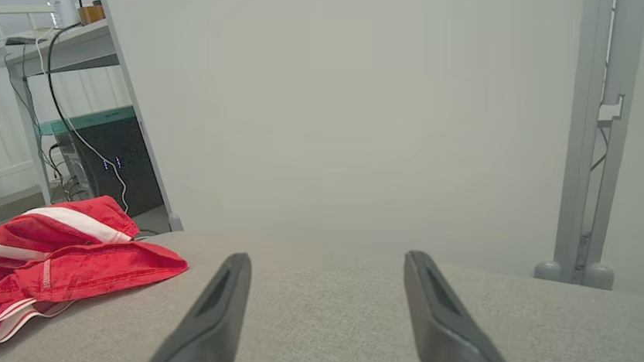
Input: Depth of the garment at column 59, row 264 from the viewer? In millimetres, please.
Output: 410 millimetres
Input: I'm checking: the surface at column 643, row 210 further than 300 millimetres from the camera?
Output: yep
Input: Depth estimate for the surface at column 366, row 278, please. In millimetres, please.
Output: 405 millimetres
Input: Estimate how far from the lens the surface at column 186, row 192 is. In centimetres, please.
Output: 104.2 centimetres
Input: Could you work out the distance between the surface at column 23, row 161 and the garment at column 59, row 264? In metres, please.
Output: 2.622 metres
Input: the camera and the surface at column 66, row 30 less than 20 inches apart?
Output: nope
